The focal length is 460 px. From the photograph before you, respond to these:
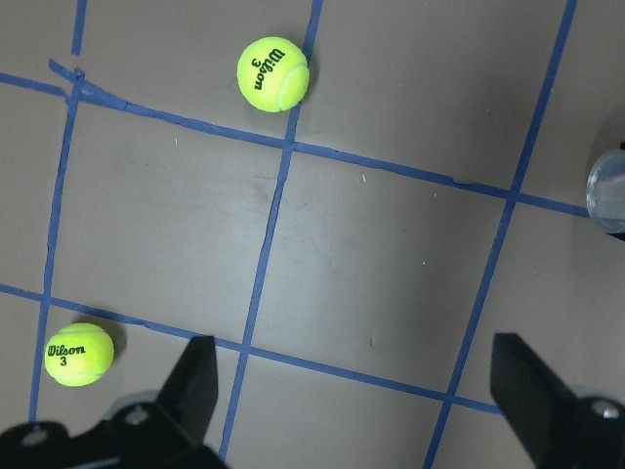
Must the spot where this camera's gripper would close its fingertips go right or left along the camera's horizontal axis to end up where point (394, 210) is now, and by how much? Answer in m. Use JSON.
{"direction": "right", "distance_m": 0.066}

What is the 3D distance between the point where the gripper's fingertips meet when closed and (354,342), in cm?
36.4

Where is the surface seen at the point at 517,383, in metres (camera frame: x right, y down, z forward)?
(0.054, 0.041, 0.124)

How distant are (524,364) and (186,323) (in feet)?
1.50

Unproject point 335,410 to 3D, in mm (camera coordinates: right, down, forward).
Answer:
(17, 206, 529)

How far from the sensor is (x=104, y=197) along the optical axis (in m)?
0.50

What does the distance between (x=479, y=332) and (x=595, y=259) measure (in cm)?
14.2

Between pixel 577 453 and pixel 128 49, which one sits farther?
pixel 128 49

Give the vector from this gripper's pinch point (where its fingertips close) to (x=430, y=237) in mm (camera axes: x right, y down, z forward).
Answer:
(105, -33, 325)

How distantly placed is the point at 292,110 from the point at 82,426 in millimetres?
454

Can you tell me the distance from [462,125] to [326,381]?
1.037 feet

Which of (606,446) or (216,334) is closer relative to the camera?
(606,446)

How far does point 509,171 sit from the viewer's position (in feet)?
1.53

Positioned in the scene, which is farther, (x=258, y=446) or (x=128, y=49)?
(x=258, y=446)

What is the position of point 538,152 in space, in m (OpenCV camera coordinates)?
(0.220, -0.081, 0.461)

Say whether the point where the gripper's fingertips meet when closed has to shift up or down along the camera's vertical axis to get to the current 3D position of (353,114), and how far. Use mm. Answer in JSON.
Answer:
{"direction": "up", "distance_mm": 159}

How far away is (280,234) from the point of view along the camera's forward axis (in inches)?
19.43

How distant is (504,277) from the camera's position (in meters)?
0.49

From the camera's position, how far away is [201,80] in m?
0.47

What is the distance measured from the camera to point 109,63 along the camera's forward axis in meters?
0.47

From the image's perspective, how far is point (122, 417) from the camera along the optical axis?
0.10 meters

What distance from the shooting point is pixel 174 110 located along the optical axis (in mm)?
476

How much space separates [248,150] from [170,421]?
0.40m

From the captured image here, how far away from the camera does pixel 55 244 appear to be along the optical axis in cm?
51.2

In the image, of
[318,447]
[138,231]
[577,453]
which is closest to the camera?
[577,453]

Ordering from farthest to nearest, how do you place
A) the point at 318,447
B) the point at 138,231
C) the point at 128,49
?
the point at 318,447
the point at 138,231
the point at 128,49

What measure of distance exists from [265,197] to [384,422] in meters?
0.29
